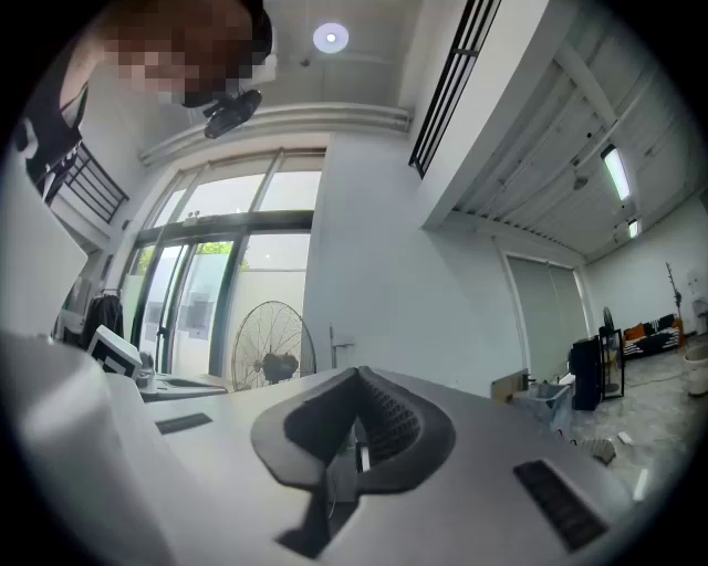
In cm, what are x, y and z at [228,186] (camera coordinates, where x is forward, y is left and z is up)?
(232.0, 229.8, 175.6)

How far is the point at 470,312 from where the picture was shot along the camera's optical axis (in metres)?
1.65

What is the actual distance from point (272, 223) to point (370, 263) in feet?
4.70

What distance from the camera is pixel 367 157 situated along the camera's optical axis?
8.126ft

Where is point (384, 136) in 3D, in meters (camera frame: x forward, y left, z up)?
(2.984, -0.636, 3.287)

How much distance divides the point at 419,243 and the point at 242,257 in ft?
7.34

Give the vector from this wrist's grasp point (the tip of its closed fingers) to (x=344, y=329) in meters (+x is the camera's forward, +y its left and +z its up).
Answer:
(1.290, 0.090, -0.347)

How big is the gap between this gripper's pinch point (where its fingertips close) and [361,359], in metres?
1.35

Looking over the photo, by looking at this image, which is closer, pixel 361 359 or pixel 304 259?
pixel 361 359

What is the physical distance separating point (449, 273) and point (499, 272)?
998mm

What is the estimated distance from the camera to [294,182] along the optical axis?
2485 millimetres

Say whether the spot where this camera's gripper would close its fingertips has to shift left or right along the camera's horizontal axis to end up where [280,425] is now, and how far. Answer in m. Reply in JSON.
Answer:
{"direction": "left", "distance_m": 0.019}

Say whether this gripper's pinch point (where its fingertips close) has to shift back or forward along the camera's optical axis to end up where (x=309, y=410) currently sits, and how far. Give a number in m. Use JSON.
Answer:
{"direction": "back", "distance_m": 0.043}

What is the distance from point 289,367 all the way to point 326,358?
35.6cm

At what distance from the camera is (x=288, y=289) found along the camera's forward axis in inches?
70.81

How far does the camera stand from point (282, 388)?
71 mm

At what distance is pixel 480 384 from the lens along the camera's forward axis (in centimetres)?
134.7

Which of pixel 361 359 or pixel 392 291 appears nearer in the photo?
pixel 361 359

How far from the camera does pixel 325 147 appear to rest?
119.68 inches

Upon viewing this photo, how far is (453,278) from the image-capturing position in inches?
69.88

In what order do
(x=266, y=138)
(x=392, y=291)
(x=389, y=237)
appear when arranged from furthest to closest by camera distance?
(x=266, y=138), (x=389, y=237), (x=392, y=291)

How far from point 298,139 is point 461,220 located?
3541 millimetres

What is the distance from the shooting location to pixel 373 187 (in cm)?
214.8

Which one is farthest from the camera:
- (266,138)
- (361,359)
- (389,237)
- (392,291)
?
(266,138)

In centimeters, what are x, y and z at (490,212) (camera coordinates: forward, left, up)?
(208.1, -211.3, 111.0)

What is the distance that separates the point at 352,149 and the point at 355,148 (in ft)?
0.29
